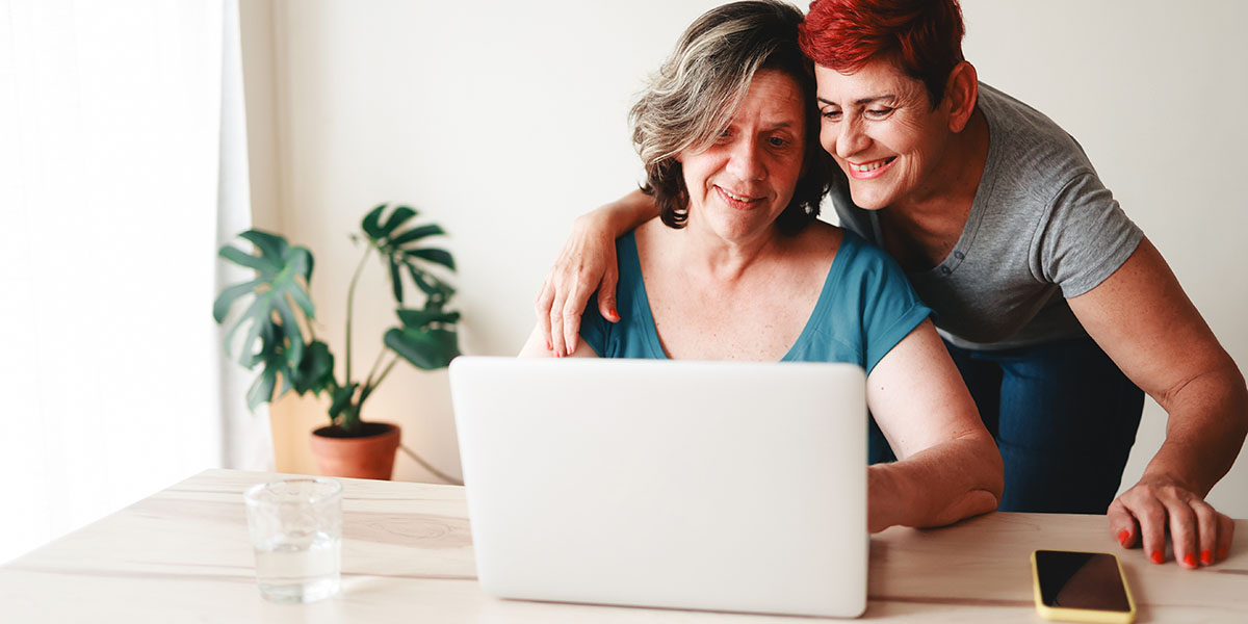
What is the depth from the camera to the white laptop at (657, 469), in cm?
86.2
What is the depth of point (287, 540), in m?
0.930
